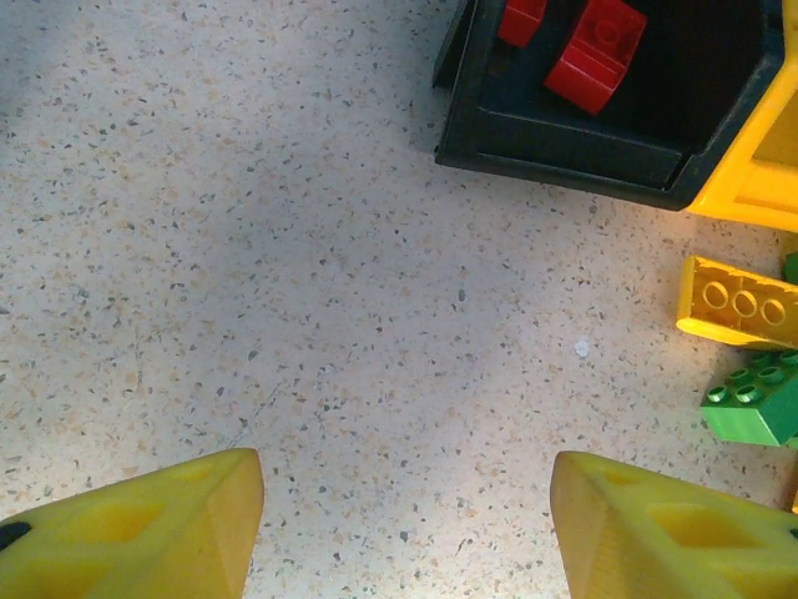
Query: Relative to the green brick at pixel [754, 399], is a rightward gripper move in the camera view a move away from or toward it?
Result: toward
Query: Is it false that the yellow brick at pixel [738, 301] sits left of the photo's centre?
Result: yes
